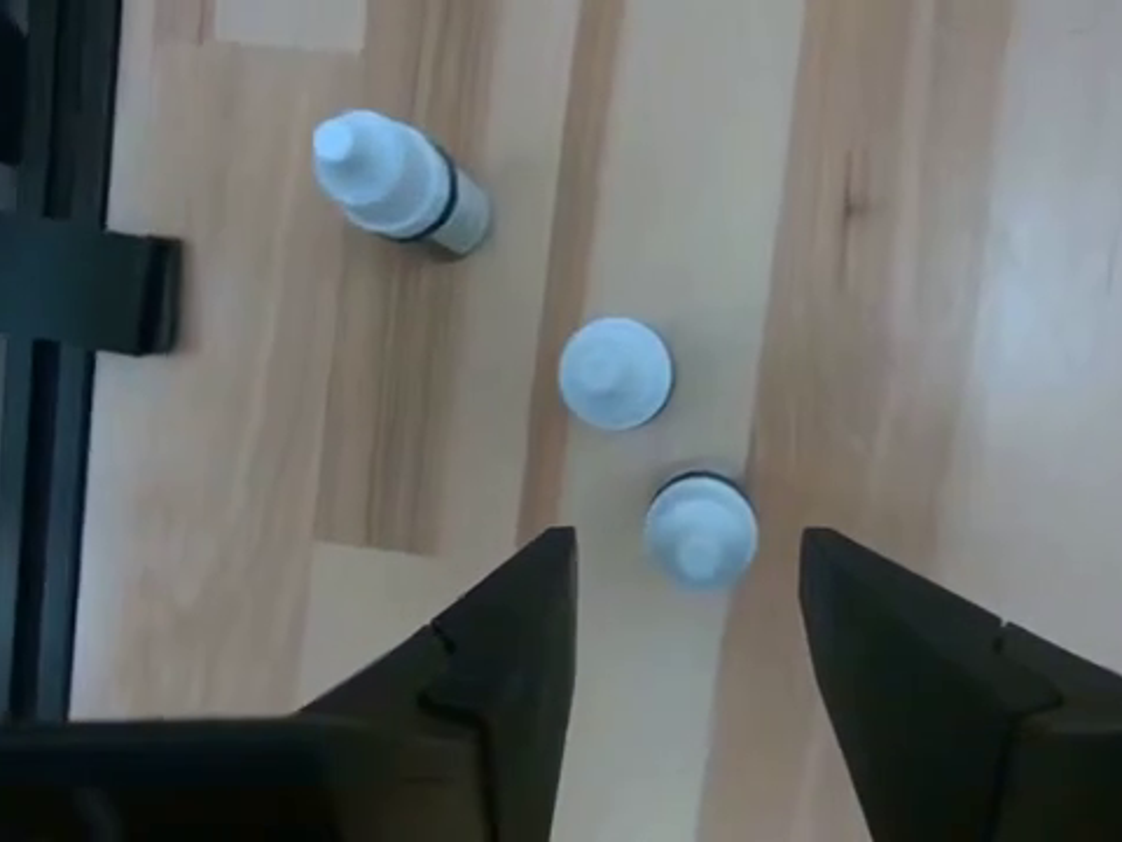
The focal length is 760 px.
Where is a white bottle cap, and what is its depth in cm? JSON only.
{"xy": [384, 171], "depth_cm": 11.4}
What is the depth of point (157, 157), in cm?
16.1
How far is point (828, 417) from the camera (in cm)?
14.8
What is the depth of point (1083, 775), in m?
0.05
